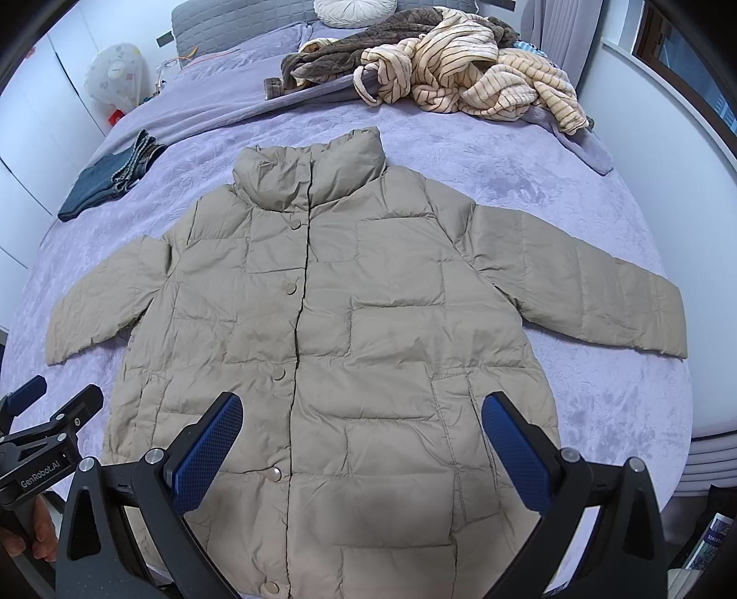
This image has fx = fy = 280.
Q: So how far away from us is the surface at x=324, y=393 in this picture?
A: 26 centimetres
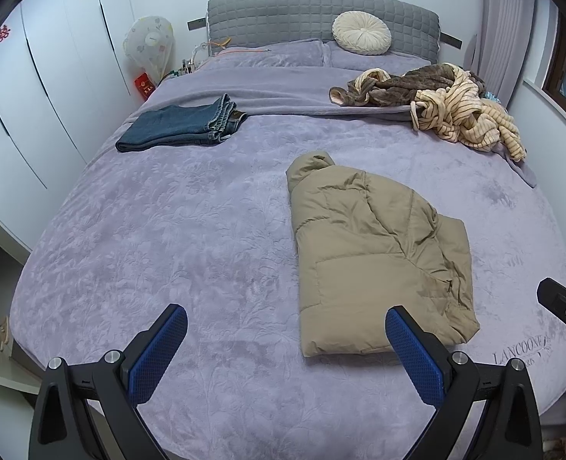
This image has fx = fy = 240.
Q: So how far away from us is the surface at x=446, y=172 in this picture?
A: 54 centimetres
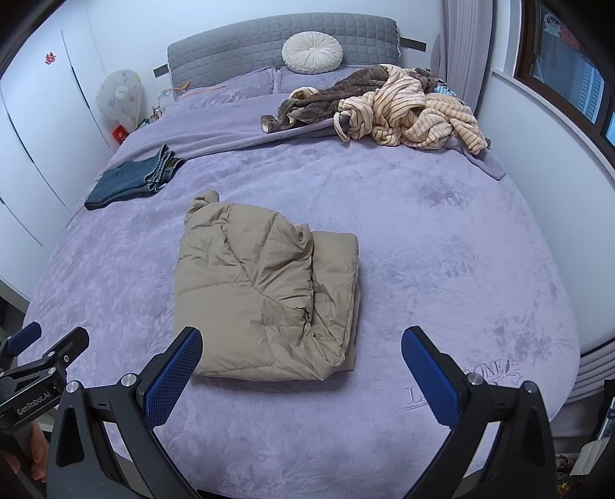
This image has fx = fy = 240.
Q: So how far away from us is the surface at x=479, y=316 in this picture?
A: 34 centimetres
